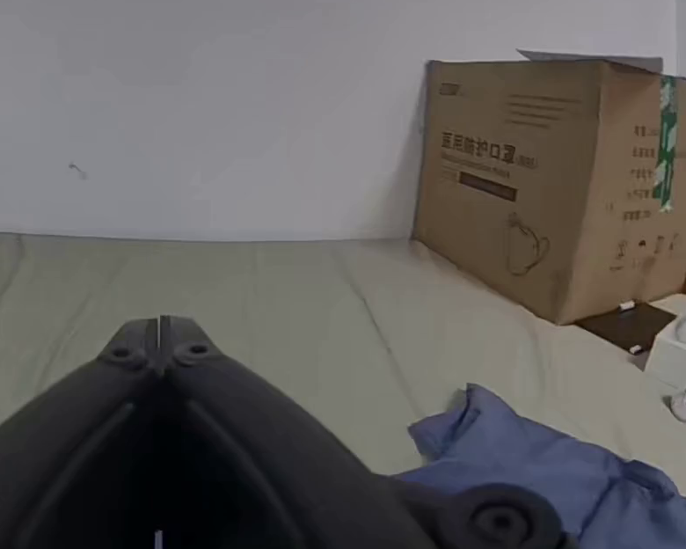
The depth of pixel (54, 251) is 38.1 inches.
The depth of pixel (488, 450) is 23.6 inches.
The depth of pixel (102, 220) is 43.5 inches.
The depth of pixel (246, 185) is 48.2 inches.
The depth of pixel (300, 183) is 50.6 inches.
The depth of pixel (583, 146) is 35.4 inches.
